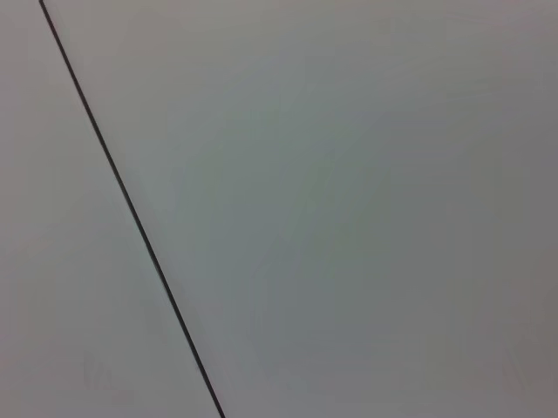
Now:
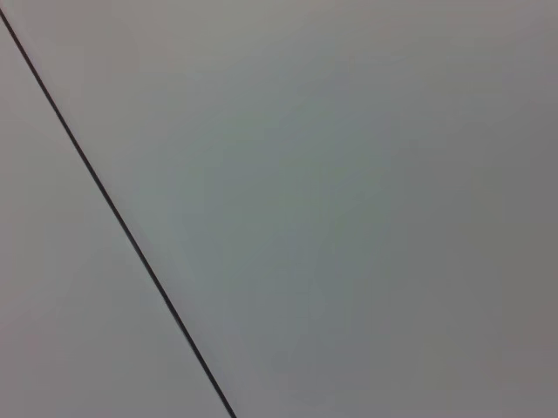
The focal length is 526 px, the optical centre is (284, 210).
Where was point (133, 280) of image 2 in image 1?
[118, 223]
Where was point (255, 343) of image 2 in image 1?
[226, 295]
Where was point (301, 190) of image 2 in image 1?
[288, 157]
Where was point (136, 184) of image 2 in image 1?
[130, 130]
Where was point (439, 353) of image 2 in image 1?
[395, 325]
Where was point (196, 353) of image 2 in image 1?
[171, 297]
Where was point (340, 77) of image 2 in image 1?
[341, 51]
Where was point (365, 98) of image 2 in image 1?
[362, 76]
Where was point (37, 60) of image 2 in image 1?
out of view
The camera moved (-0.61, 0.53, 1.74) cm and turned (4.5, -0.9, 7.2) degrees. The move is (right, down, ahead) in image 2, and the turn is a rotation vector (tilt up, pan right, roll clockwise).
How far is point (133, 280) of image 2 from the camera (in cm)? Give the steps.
Match in image 1: (118, 223)
Lens distortion: small
Without the rotation = (118, 223) rotated by (-4.5, 0.9, -7.2) degrees = (132, 285)
Shift in y = 285 - 280 = 5 px, too small to triangulate
Depth by eye ≈ 39.2 cm
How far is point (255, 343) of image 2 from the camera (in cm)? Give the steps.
Match in image 1: (226, 295)
Lens distortion: small
Without the rotation = (226, 295) rotated by (-4.5, 0.9, -7.2) degrees = (247, 344)
Shift in x = 247 - 255 = -8 px, too small to triangulate
Depth by eye ≈ 37.1 cm
